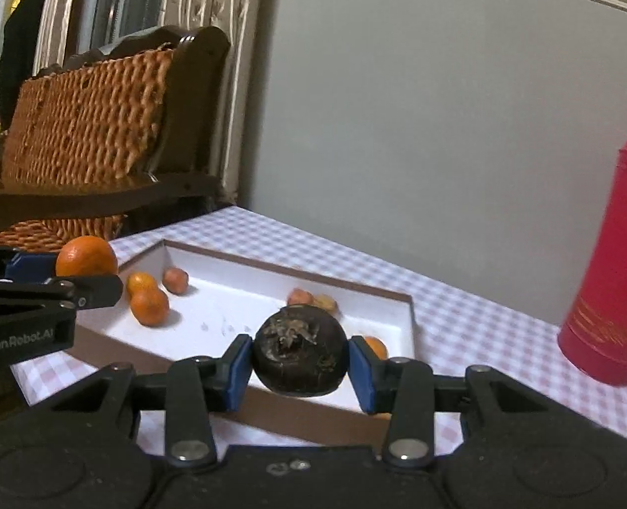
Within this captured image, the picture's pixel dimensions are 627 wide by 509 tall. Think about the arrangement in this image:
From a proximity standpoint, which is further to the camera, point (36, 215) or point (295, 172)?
point (295, 172)

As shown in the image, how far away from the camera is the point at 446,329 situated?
454mm

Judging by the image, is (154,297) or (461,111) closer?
(154,297)

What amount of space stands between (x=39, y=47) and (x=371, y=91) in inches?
77.35

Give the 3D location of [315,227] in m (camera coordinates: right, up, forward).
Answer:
(0.005, 0.055, 0.768)

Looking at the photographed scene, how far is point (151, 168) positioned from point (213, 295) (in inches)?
15.69

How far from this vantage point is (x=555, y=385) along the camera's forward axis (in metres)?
0.357

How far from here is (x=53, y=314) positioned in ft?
0.384

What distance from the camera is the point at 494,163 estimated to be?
53.7 centimetres

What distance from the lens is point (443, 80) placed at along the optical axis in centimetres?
55.0

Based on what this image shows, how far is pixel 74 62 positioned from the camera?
1049mm

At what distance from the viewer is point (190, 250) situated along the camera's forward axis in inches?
18.25

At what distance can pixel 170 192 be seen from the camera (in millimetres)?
680

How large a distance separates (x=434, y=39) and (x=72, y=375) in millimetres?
693

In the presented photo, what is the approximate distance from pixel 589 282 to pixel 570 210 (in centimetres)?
13.4

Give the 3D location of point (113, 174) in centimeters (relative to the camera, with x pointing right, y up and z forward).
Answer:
(-44.0, 17.8, 72.4)

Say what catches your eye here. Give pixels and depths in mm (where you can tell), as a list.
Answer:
- dark round fruit (301, 350): 131 mm
- tray (402, 317)

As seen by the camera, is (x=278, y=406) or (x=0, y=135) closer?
(x=278, y=406)
